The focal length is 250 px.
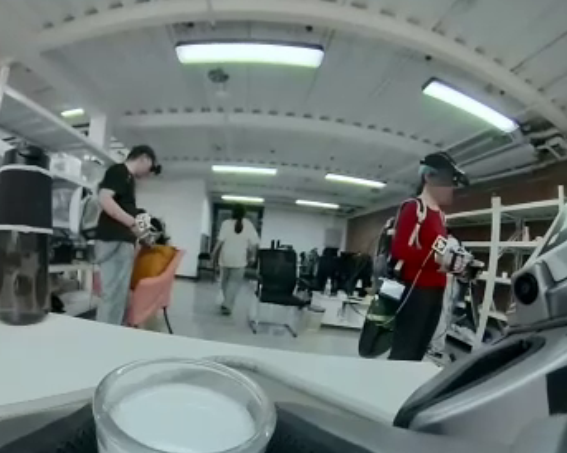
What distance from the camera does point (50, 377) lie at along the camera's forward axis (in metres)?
0.124

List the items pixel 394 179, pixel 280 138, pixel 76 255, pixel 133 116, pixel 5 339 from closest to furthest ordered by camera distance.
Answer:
pixel 5 339 < pixel 76 255 < pixel 133 116 < pixel 280 138 < pixel 394 179

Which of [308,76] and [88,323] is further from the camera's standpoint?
[308,76]

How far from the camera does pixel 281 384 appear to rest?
0.748 feet

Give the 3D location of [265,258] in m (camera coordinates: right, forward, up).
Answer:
(-0.209, 3.073, -0.385)

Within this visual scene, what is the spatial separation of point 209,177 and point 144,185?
136.1cm

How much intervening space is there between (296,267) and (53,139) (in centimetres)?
299.6

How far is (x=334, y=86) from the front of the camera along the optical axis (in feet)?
9.980

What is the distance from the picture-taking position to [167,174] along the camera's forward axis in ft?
15.770

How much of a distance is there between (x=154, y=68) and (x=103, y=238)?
2281 millimetres

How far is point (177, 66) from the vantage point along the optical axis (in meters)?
2.522

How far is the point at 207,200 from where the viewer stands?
503.1 centimetres

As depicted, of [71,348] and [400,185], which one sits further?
[400,185]

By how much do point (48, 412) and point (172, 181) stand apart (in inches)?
207.05

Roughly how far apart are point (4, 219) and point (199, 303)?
3.687m

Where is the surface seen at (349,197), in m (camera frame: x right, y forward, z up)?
(1.433, 5.812, 0.632)

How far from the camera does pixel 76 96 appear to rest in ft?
7.247

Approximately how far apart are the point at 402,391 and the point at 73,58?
3.521m

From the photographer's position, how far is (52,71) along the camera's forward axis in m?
1.736

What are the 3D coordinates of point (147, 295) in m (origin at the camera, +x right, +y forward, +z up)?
(-1.050, 1.724, -0.531)

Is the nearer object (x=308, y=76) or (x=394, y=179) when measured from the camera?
(x=308, y=76)

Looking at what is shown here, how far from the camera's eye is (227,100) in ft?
10.790

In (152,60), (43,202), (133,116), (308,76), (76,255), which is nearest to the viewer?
(43,202)
